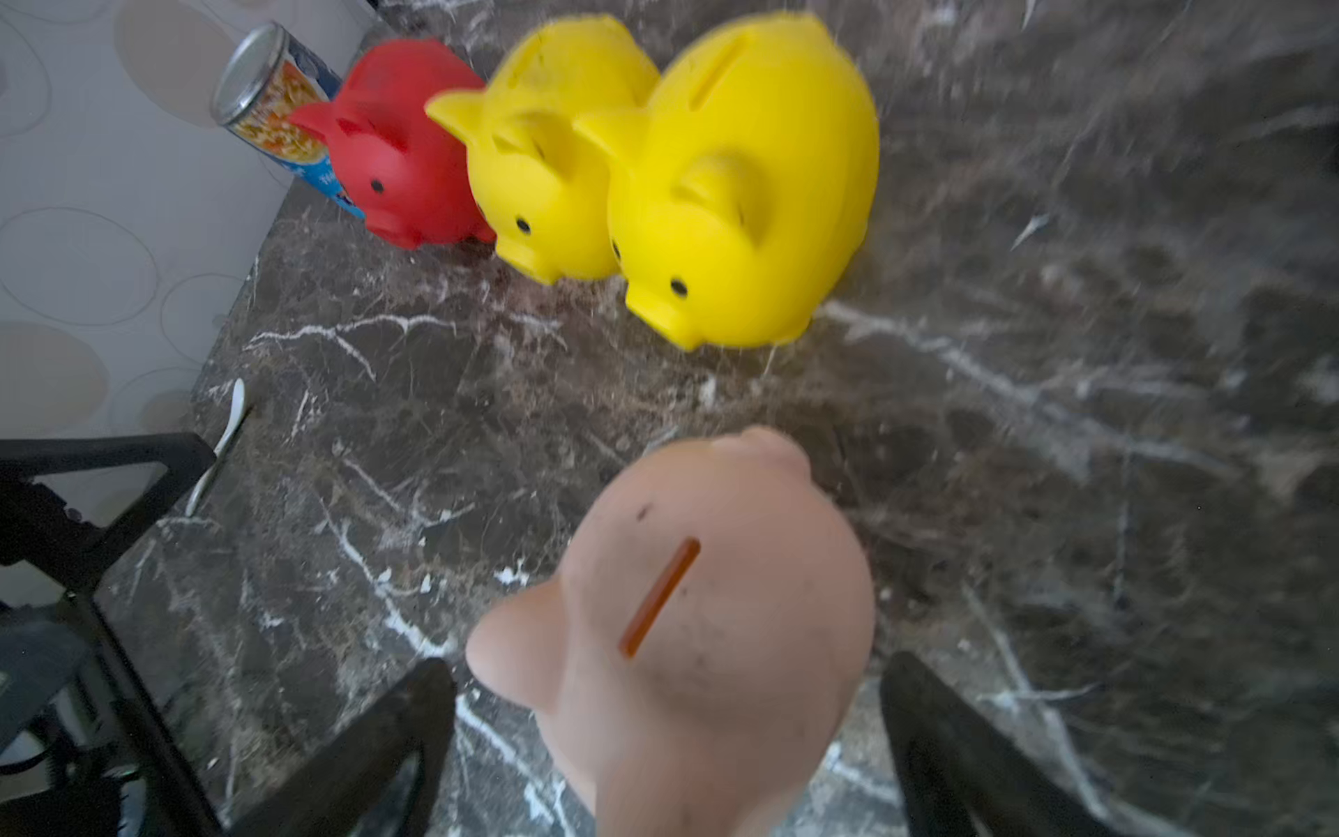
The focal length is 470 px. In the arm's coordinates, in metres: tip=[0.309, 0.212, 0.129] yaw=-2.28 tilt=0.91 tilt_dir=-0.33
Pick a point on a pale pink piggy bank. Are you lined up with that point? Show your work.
Pale pink piggy bank: at (713, 562)
Going straight down, the gripper lands at: (705, 672)
Gap right in the image ≈ 0.002 m
Gap up in the image ≈ 0.024 m
Image right, in the arm's axes = (cos(yaw), sin(yaw)) = (cos(-2.28), sin(-2.28)) = (-0.651, -0.759)
Image up, in the arm's axes = (-sin(yaw), cos(yaw)) = (0.759, -0.651)
Move = gap right × image right + gap up × image up = 0.002 × (-0.651, -0.759) + 0.024 × (0.759, -0.651) = (0.017, -0.017) m
Target = tip + move = (0.309, 0.212) + (0.017, -0.017) = (0.326, 0.195) m
Length of the move = √(0.017² + (-0.017)²) = 0.024 m
Lined up (within 0.02 m)? 0.024 ≥ 0.02, so no
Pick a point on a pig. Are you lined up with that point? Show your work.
Pig: at (397, 164)
Going straight down, the gripper lands at: (705, 672)
Gap right in the image ≈ -0.192 m
Gap up in the image ≈ 0.239 m
Image right, in the arm's axes = (cos(yaw), sin(yaw)) = (cos(-2.28), sin(-2.28)) = (-0.651, -0.759)
Image up, in the arm's axes = (-sin(yaw), cos(yaw)) = (0.759, -0.651)
Move = gap right × image right + gap up × image up = -0.192 × (-0.651, -0.759) + 0.239 × (0.759, -0.651) = (0.306, -0.010) m
Target = tip + move = (0.309, 0.212) + (0.306, -0.010) = (0.615, 0.202) m
Length of the move = √(0.306² + (-0.010)²) = 0.306 m
Lined up (within 0.02 m)? 0.306 ≥ 0.02, so no
